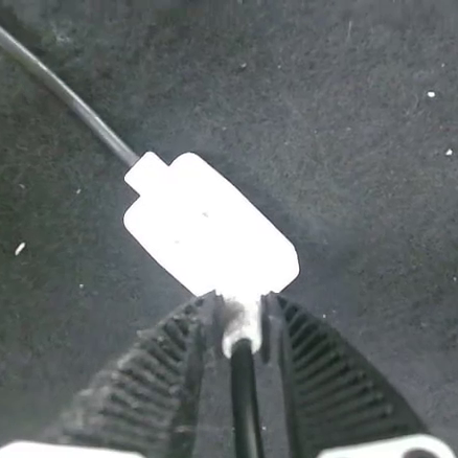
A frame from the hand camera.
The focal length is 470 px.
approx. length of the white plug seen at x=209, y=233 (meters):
0.054
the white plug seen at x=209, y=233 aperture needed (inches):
1.3
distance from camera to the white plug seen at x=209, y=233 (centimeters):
13.8
